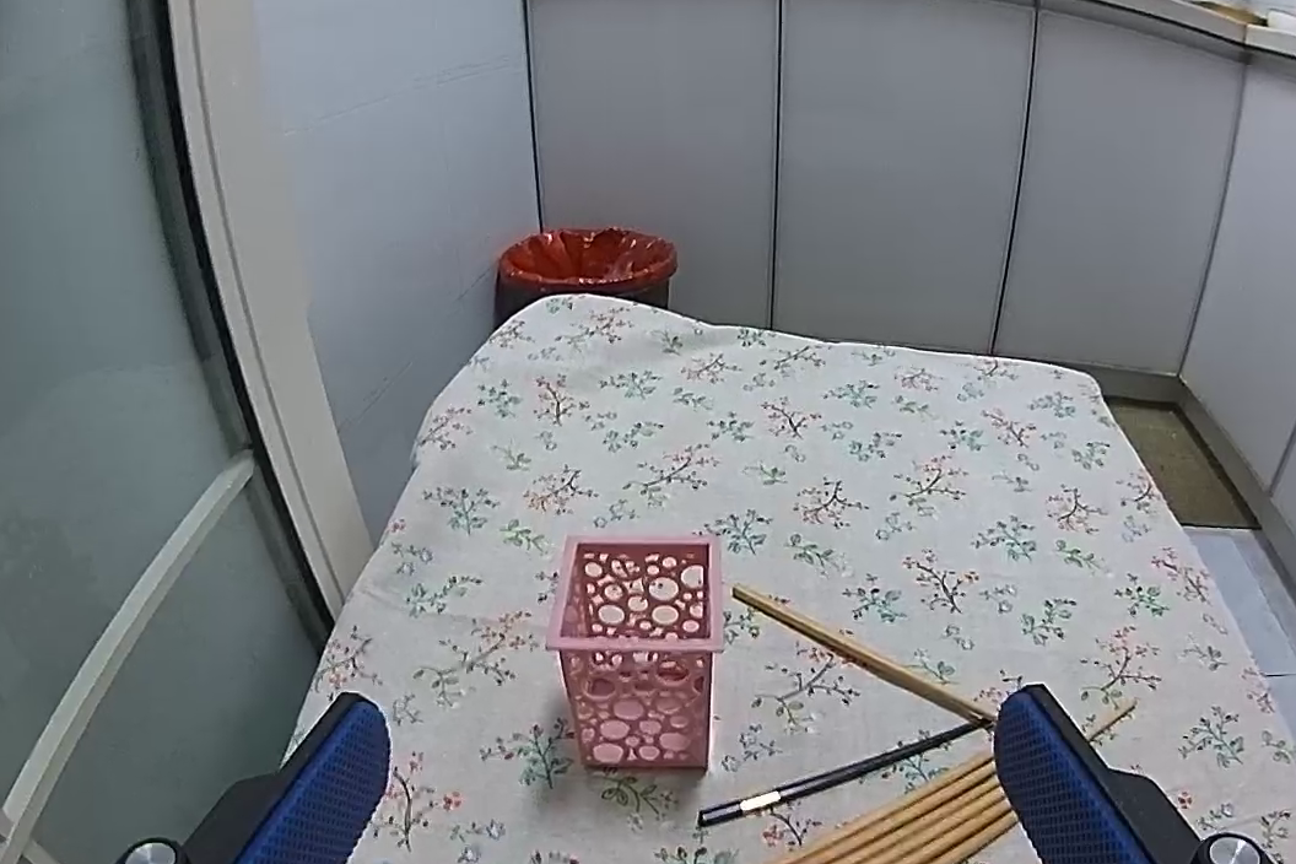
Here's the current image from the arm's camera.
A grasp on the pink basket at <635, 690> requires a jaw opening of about 7 centimeters.
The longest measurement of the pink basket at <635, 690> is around 12 centimeters.
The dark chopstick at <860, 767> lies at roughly 37 centimeters from the camera.
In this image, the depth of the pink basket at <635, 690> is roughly 34 centimeters.
